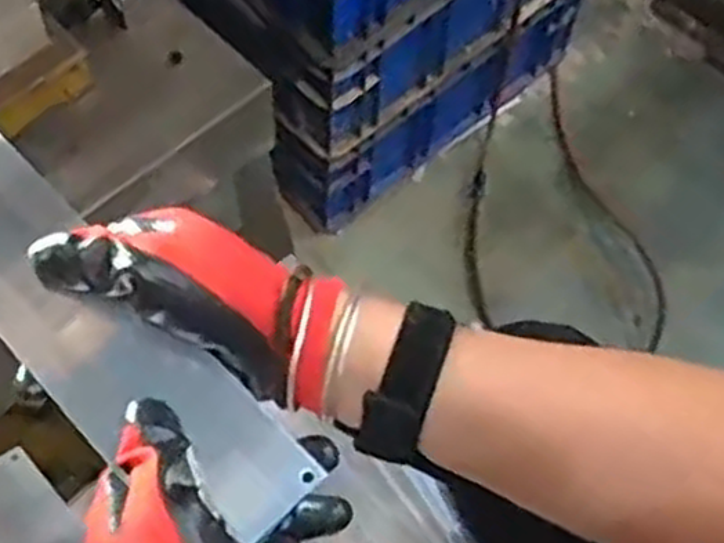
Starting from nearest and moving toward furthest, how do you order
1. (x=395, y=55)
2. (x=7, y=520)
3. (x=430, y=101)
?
(x=7, y=520), (x=395, y=55), (x=430, y=101)

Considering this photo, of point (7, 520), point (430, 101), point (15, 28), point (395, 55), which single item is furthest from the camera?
point (430, 101)

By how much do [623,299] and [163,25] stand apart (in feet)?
2.840

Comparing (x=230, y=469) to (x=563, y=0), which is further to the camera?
(x=563, y=0)

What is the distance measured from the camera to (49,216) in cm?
44.8

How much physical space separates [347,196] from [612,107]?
41.4cm

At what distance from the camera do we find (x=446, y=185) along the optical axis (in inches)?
52.09

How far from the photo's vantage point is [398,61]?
1120 mm

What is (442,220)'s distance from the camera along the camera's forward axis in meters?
1.324

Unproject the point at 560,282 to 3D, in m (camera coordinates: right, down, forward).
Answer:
(0.254, 0.014, 1.310)

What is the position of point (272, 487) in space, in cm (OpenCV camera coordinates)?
(-3.7, 8.7, 40.1)

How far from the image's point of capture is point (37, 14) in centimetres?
52.1

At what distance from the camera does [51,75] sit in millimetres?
534

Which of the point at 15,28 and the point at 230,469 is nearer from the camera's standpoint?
the point at 230,469

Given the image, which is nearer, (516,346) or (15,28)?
(516,346)

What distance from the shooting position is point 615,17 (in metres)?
1.504

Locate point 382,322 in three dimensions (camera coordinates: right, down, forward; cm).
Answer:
(0.7, 2.1, 41.4)

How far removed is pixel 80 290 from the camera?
0.423 metres

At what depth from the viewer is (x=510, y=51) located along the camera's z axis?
1332 millimetres

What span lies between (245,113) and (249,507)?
0.852ft

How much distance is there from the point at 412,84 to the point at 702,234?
17.31 inches

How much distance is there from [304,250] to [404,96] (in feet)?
0.809

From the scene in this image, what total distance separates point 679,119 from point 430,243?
0.388m
